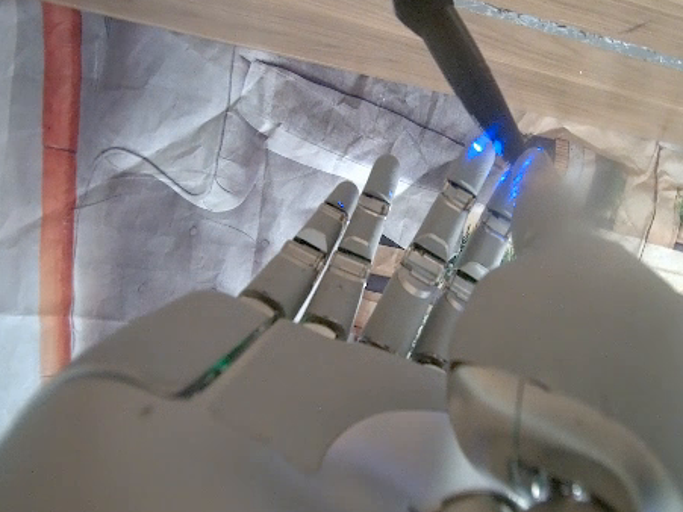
Q: does the camera sit more than 20 centimeters from the spot at pixel column 55, row 312
(Y/N)
A: Y
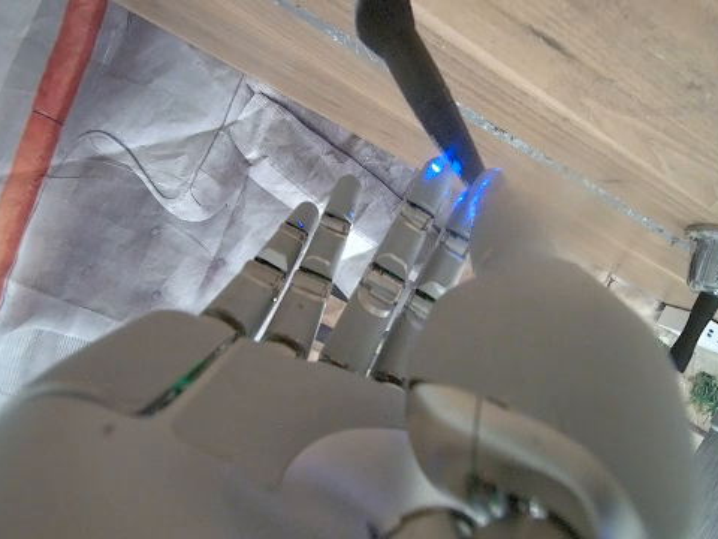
Q: does the camera sit more than 100 centimeters from the spot at pixel column 115, row 90
(Y/N)
A: N
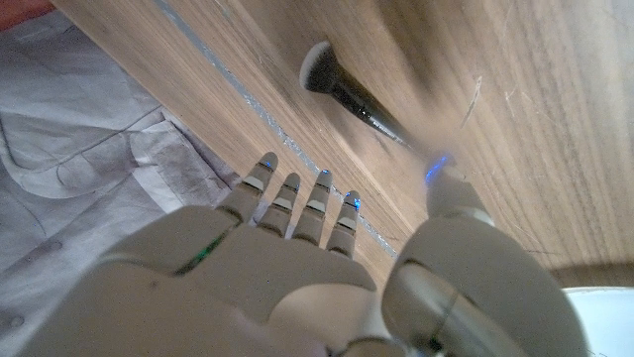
Q: does the camera sit more than 14 centimeters from the spot at pixel column 227, row 113
(Y/N)
A: Y
